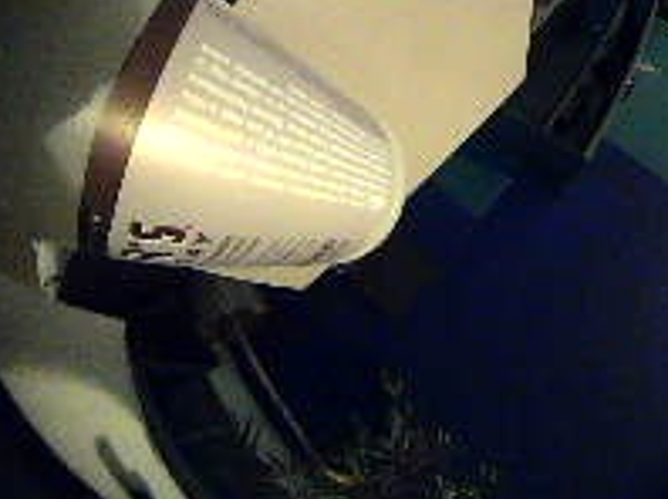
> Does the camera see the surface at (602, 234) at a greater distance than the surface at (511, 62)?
yes
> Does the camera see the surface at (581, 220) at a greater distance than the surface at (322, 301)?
no
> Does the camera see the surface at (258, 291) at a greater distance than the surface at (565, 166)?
yes
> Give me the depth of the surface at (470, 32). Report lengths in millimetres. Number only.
268
